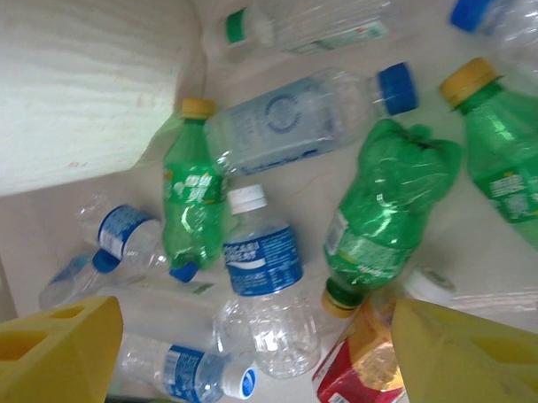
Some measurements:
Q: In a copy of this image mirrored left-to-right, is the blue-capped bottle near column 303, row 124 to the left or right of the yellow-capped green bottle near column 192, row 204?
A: left
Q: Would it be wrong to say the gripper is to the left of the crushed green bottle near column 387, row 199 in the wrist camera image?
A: no
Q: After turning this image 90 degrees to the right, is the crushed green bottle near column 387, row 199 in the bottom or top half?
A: bottom
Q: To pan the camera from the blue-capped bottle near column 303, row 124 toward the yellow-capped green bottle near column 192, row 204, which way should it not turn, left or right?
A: right
